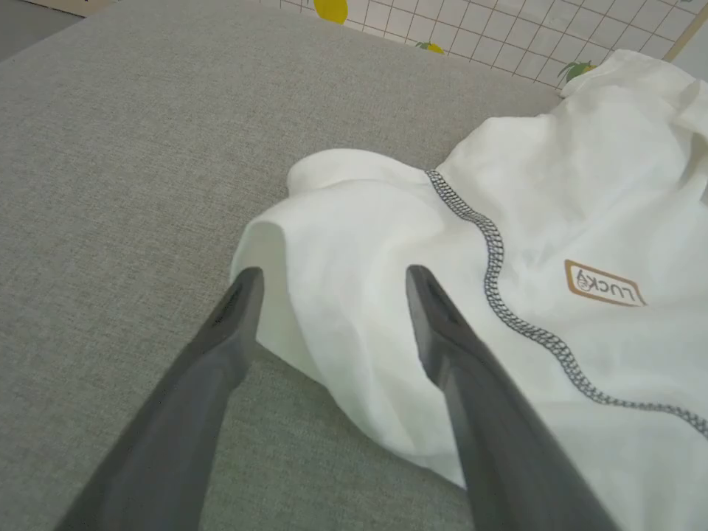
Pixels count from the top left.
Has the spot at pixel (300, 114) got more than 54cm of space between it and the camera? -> no
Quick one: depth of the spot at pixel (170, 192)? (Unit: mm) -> 171mm
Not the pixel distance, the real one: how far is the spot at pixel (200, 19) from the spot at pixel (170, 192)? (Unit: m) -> 0.211m
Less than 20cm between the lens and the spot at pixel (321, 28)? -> no
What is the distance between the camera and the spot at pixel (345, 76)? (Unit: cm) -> 26.8cm
